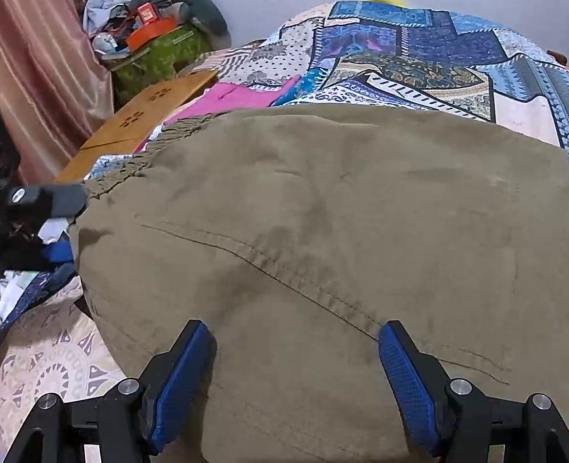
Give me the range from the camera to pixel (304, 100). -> approximately 289 millimetres
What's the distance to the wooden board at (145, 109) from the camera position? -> approximately 729 millimetres
